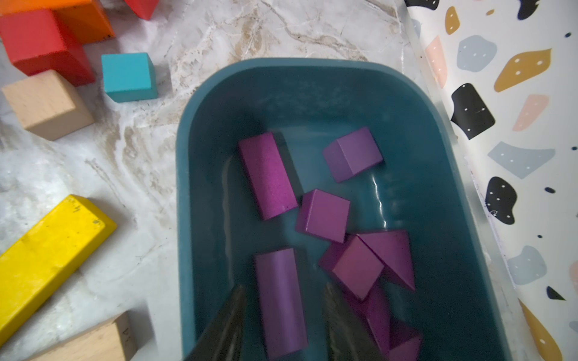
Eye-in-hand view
Measured from the camera, what are the coordinates of the purple bar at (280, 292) along x forward, y left, z up? Please use cm. (13.6, 0.3, -7.1)
